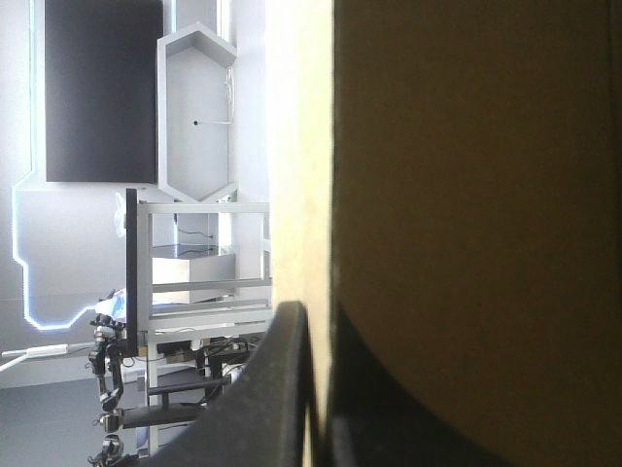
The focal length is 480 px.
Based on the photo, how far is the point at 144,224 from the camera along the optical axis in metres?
2.471

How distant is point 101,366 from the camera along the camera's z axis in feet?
9.268

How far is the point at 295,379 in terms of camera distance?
0.271 feet

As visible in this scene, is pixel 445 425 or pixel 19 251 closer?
pixel 445 425

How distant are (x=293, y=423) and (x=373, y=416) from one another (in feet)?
0.038

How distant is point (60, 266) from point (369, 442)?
553.3cm

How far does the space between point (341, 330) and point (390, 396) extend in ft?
0.070

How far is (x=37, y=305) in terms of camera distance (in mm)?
4835

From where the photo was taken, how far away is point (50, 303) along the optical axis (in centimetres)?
485.1

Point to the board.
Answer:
[466,195]

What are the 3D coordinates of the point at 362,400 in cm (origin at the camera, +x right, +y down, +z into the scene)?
(0.9, 2.9, 7.5)

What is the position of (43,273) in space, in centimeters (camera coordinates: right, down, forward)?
(-267.4, 64.5, 491.7)

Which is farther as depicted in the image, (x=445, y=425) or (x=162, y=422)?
(x=162, y=422)

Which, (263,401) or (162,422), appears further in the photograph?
(162,422)

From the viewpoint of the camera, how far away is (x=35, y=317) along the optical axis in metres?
4.797

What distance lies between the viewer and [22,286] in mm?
4888

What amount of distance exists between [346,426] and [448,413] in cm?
4.8

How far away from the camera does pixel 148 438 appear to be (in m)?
2.981
